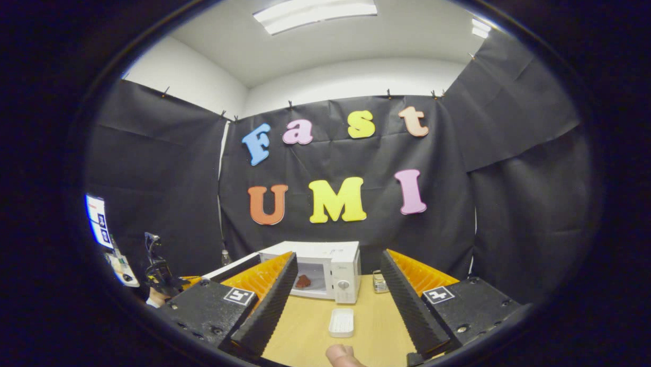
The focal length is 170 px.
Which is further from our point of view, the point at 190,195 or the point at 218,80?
the point at 218,80

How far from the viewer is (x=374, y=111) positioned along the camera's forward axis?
1180 mm

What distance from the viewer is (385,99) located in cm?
117.9

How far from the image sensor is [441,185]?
963mm

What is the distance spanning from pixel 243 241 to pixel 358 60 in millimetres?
2685

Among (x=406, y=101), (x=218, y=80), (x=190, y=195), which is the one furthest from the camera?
(x=218, y=80)

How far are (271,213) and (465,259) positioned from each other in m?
1.43

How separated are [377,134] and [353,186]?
46.4 centimetres

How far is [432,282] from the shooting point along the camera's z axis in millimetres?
84

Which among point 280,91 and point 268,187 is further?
point 280,91

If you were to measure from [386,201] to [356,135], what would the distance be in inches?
22.11

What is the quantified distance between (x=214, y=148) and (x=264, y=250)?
3.538 feet

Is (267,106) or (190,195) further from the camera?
(267,106)

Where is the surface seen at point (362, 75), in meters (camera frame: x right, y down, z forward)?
(0.414, -1.430, 1.586)

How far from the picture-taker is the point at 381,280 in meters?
0.64

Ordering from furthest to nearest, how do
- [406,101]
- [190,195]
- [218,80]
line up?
[218,80]
[406,101]
[190,195]

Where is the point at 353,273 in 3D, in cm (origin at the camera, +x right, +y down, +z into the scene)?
(9.6, 36.3, 52.2)

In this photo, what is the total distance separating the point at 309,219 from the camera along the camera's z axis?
3.643 feet

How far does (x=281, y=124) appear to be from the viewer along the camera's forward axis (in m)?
1.31

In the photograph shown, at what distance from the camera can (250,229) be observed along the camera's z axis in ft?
3.74

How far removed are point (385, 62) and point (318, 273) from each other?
256.8cm

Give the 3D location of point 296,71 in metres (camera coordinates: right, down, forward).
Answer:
(-0.445, -1.835, 1.953)

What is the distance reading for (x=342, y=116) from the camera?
1227 mm
